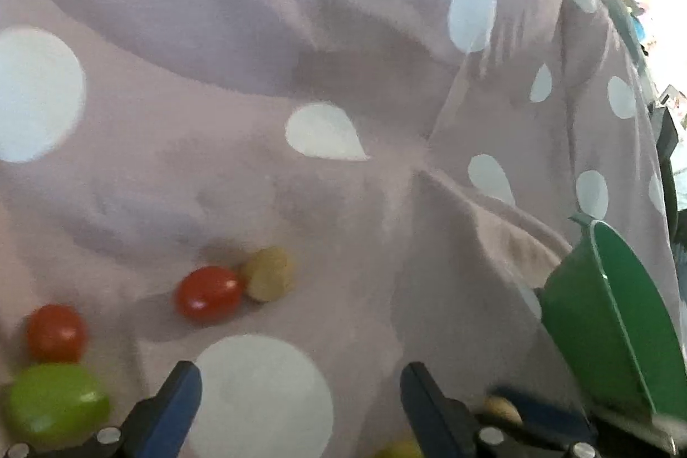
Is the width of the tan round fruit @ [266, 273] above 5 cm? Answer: No.
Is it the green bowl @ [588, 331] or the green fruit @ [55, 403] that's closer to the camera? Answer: The green fruit.
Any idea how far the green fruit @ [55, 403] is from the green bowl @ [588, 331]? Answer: 26.7 cm.
